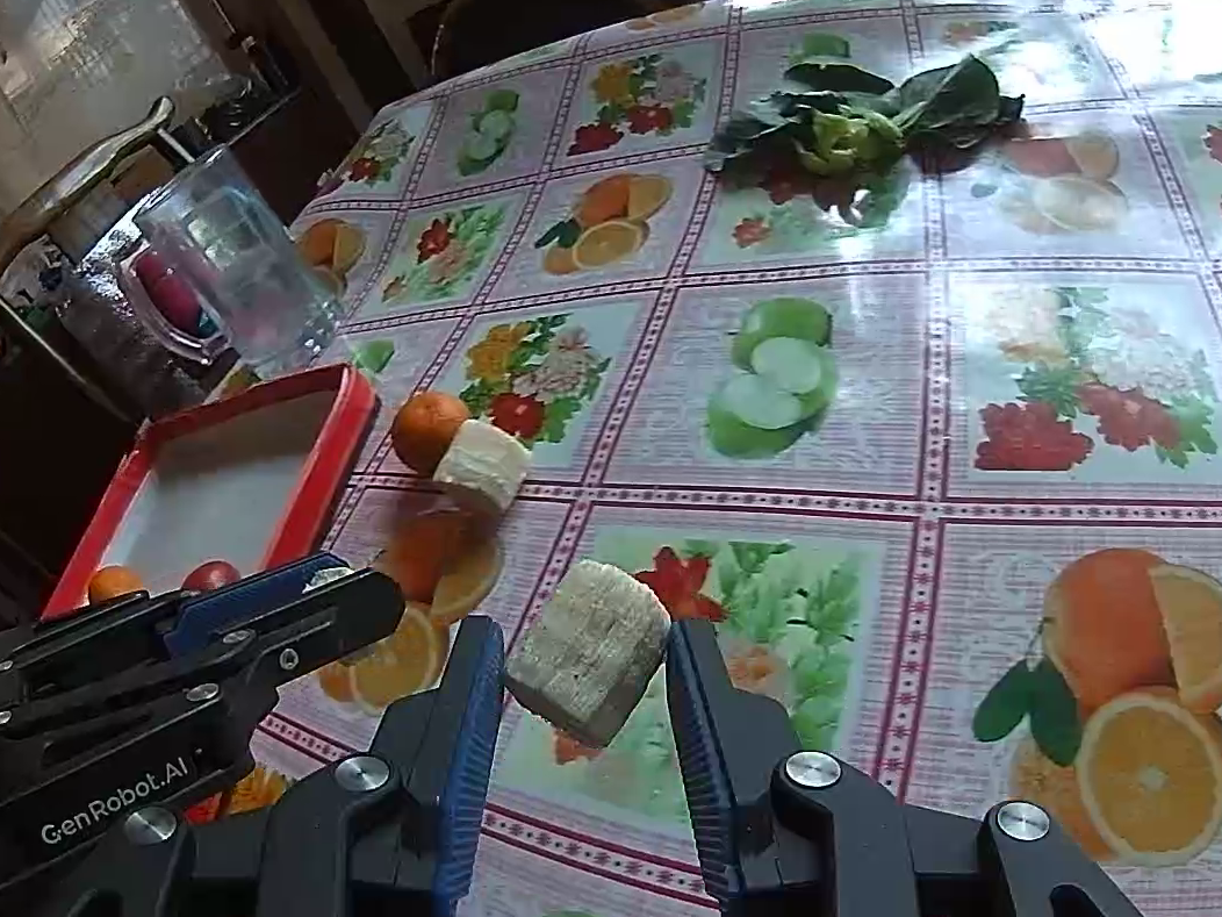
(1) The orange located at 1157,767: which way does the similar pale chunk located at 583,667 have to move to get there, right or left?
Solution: right
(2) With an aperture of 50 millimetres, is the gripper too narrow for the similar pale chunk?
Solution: no
